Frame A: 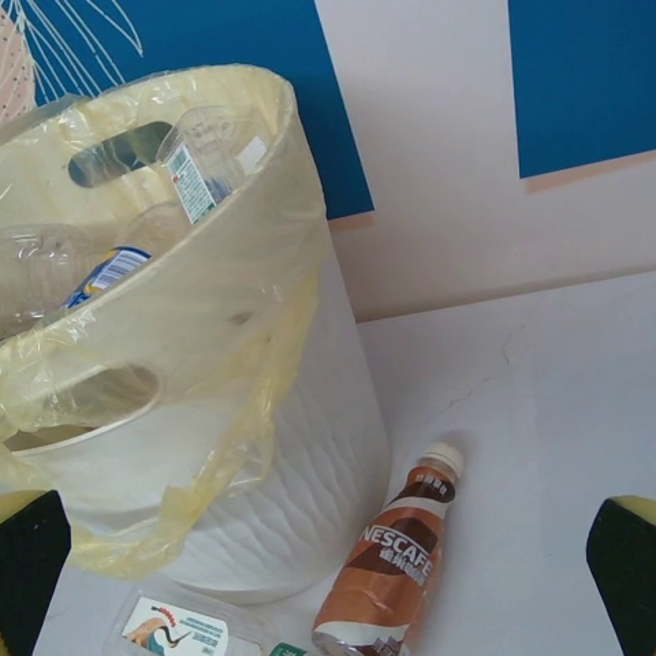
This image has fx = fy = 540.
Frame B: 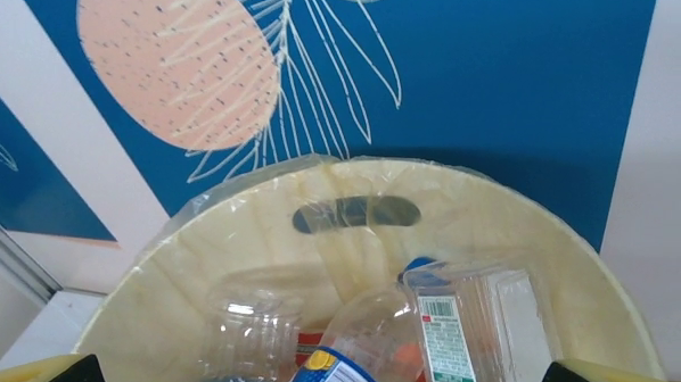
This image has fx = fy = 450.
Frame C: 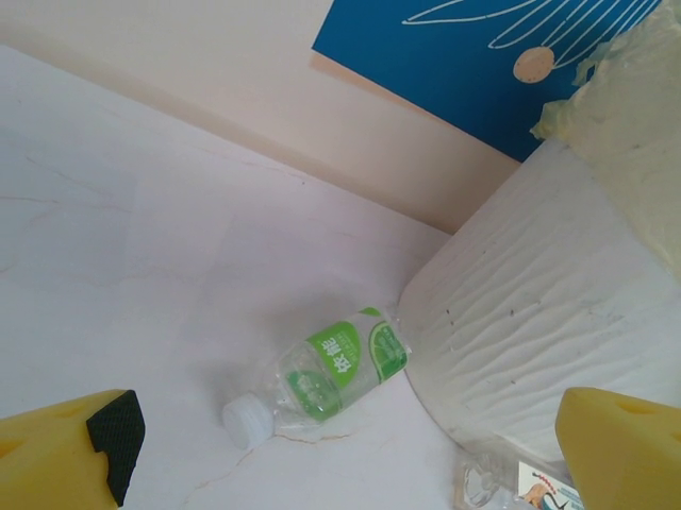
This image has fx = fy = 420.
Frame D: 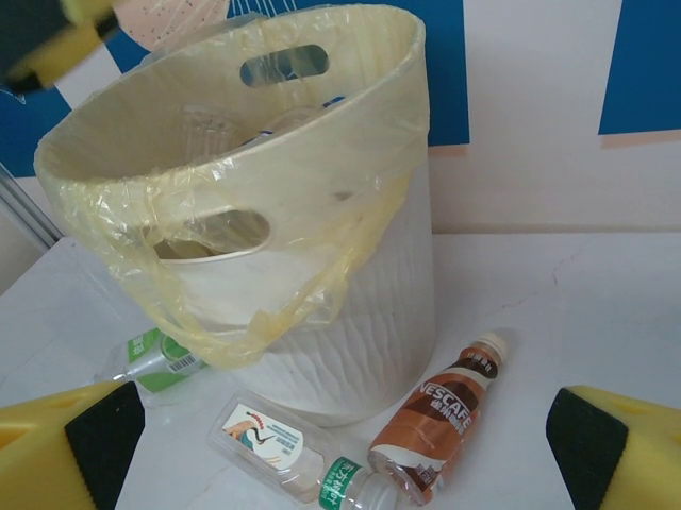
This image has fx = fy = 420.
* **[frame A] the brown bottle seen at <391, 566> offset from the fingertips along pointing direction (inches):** 6.3
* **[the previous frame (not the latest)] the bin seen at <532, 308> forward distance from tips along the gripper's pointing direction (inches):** 6.7
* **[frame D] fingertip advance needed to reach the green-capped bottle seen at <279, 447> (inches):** 6.3
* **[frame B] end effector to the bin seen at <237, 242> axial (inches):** 7.7
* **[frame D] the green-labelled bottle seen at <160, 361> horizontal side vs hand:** left
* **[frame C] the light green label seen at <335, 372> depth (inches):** 11.3
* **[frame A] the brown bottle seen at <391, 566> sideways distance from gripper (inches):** right: 1.6
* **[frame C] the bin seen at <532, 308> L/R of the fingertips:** right
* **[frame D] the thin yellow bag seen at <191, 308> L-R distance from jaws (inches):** left: 3.6
